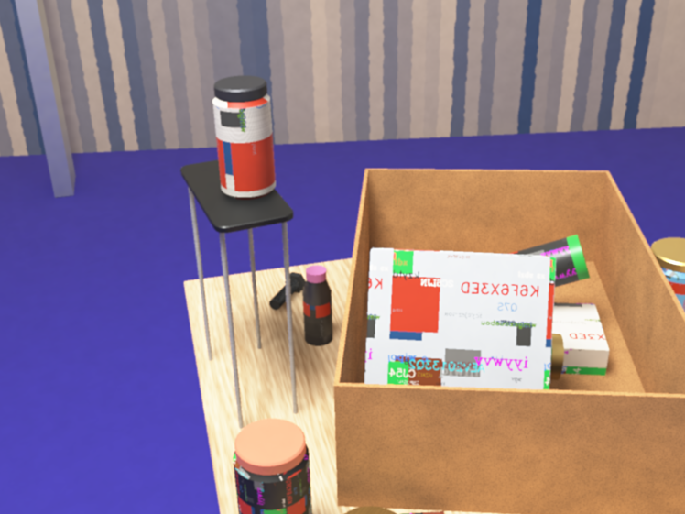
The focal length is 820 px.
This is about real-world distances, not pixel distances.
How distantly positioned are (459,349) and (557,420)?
5.67 inches

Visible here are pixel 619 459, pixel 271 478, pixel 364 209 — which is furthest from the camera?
pixel 364 209

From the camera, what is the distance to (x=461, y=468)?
35.37 inches

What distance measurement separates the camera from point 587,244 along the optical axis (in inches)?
55.65

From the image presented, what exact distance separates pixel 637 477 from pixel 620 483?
1.9 centimetres

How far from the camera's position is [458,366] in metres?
0.953

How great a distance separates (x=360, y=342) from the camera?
1.225m

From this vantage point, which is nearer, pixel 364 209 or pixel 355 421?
pixel 355 421

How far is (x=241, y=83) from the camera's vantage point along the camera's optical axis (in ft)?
3.042

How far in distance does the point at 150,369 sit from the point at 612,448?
1.686 m

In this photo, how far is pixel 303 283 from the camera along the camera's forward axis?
1351 mm

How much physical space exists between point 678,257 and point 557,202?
289mm

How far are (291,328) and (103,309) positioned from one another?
1.753 metres

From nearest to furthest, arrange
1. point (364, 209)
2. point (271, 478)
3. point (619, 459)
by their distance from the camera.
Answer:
point (271, 478) → point (619, 459) → point (364, 209)

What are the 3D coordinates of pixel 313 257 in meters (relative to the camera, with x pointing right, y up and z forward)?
(-0.102, -0.003, 2.903)

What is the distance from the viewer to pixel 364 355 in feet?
3.924

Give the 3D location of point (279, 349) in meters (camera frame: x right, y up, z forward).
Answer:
(-0.093, -0.137, 1.218)

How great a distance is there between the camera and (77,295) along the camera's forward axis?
2.706 meters

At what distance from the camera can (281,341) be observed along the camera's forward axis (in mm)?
1237

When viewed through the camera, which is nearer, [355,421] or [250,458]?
[250,458]

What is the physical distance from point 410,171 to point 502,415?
604 mm

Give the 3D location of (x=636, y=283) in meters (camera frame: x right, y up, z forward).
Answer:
(0.412, -0.037, 1.155)
